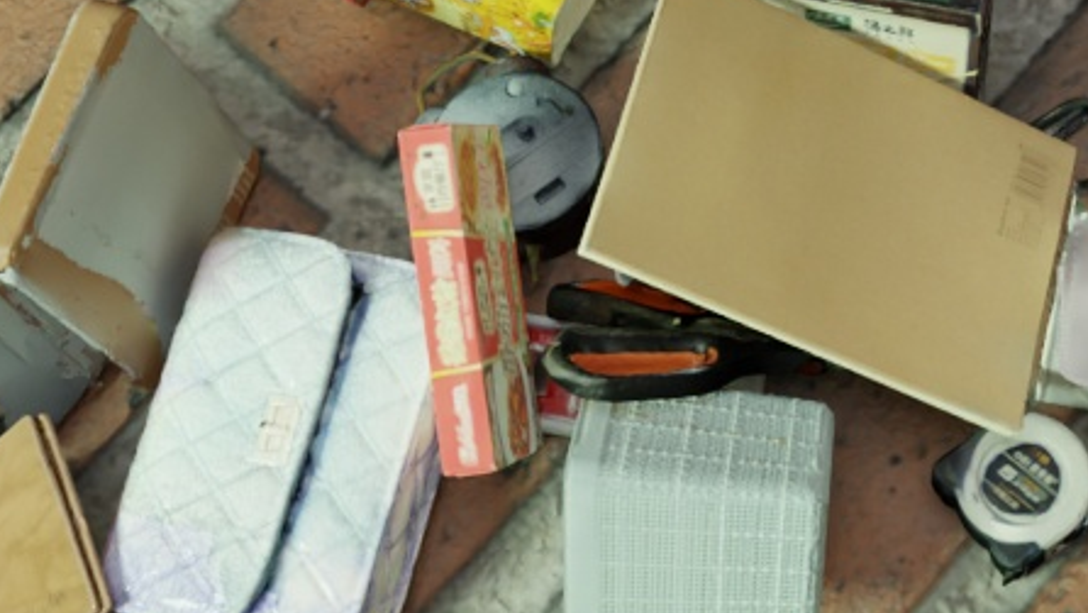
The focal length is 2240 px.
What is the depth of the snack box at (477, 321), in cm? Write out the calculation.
Edge pixels: (446, 123), (495, 473)
Actual span ≈ 15.8 cm
Span in pixels = √((495 - 446)² + (473 - 123)²) = 353 px
Distance = focal length · actual span / span in pixels = 2240 · 15.8 / 353 = 100.3 cm
